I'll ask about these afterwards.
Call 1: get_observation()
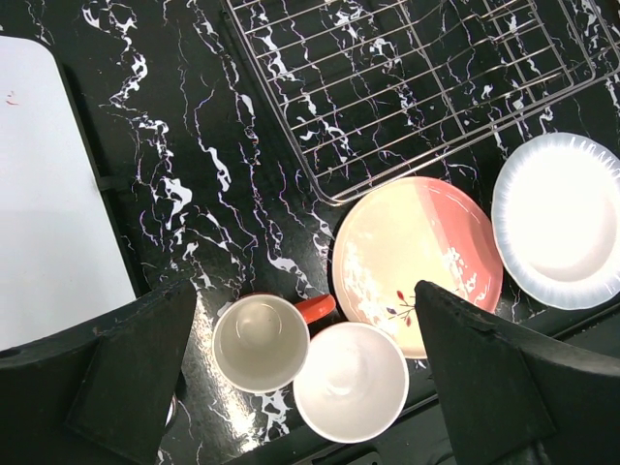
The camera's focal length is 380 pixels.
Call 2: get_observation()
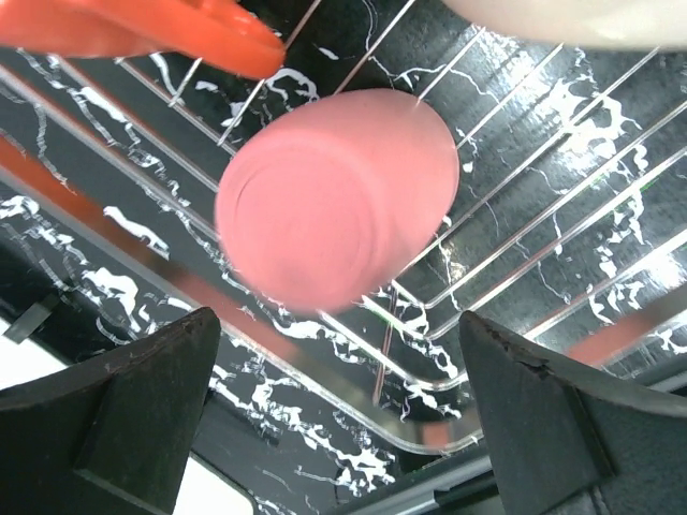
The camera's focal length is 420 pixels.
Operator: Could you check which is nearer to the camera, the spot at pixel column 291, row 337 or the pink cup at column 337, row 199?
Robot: The pink cup at column 337, row 199.
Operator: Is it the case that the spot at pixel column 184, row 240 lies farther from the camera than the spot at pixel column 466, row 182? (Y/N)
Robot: Y.
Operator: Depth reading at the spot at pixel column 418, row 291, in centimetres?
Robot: Around 27.5 cm.
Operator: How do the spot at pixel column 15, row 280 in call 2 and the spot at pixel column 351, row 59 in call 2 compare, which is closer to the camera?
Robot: The spot at pixel column 351, row 59 in call 2.
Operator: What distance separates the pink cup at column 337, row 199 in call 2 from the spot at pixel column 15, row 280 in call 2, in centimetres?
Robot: Around 32.1 cm.
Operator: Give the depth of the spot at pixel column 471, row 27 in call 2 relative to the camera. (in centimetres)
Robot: Around 19.8 cm.
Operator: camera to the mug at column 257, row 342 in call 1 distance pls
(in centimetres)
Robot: Around 34.0 cm.
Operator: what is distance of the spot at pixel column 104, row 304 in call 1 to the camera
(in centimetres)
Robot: Around 35.1 cm.
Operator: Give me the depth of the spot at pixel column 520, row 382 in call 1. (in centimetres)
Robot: Around 7.6 cm.
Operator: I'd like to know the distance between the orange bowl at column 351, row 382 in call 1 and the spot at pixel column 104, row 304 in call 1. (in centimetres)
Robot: Around 26.6 cm.
